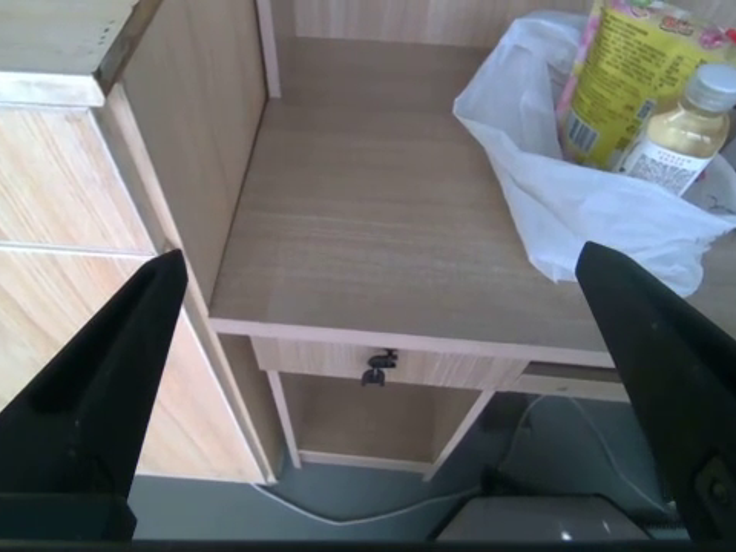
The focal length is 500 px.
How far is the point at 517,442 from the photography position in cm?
109.9

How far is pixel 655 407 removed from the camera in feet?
0.337

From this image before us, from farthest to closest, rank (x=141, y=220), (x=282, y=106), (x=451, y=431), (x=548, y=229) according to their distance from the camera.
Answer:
(x=451, y=431), (x=282, y=106), (x=548, y=229), (x=141, y=220)

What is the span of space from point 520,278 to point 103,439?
45.9 cm

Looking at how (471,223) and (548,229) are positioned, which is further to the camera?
(471,223)

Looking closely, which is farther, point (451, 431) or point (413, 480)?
point (413, 480)

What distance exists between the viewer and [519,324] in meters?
0.471

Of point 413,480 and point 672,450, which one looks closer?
point 672,450

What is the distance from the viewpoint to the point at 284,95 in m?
0.641

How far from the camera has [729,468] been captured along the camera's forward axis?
0.084 meters

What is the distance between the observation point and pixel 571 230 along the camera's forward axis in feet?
1.542

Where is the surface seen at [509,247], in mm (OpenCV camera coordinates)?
(139, -28, 522)

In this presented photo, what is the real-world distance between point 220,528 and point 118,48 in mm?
949

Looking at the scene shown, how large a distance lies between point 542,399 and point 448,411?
0.414 m

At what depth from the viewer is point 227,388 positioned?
575 millimetres

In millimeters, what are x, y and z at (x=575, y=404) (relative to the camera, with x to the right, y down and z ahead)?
(452, 281, 1160)

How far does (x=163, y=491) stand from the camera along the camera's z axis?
1.002 m

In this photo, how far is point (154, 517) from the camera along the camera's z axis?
972mm

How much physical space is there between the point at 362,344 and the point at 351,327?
0.022 m

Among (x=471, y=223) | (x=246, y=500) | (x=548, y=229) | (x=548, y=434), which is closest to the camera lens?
(x=548, y=229)

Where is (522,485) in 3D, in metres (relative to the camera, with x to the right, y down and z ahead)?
(0.310, 0.425, 1.063)

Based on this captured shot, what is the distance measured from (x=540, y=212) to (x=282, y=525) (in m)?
0.803

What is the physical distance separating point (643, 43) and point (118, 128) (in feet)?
1.524
